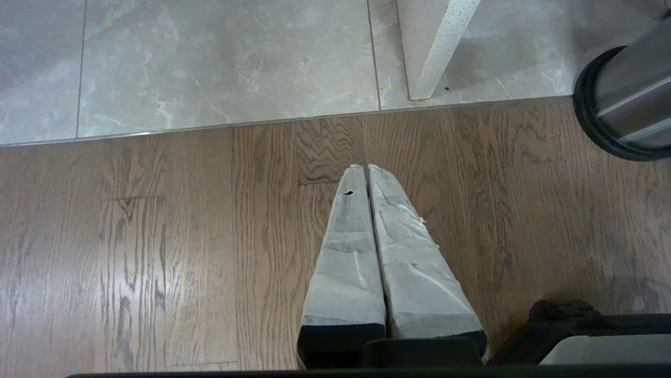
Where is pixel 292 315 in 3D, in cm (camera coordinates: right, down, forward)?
(-7.6, 21.2, 60.5)

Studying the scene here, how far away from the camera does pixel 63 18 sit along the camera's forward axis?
28.79 inches

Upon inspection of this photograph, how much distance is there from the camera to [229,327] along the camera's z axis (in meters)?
0.604

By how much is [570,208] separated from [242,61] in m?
0.700

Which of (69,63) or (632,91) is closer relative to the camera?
(632,91)

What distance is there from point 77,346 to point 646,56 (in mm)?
1063

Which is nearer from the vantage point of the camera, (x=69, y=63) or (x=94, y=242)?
(x=94, y=242)

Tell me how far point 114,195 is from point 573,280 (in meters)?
0.865

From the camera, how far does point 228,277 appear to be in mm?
619

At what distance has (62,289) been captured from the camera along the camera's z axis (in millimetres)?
623

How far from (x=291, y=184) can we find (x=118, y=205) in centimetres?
33.2

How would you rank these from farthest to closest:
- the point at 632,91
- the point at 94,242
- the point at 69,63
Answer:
the point at 69,63
the point at 94,242
the point at 632,91

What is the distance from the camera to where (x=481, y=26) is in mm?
703

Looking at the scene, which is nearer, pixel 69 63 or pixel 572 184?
pixel 572 184

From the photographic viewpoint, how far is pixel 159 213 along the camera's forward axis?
643 millimetres

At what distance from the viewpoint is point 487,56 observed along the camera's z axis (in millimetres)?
689

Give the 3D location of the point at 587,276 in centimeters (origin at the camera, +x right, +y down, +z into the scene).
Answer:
(45.3, 14.5, 60.8)

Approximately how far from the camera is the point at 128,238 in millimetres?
636

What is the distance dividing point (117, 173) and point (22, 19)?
423 mm

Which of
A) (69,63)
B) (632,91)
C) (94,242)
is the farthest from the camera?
(69,63)

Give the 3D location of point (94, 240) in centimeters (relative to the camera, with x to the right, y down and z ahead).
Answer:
(-45.1, 8.4, 63.7)

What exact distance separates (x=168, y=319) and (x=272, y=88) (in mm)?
476

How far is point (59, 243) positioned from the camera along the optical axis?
638 millimetres
